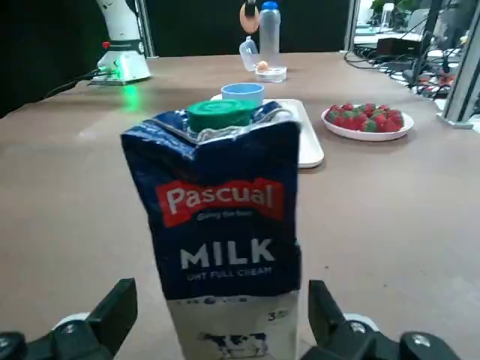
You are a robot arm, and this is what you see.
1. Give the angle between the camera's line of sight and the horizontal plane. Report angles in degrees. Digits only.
31
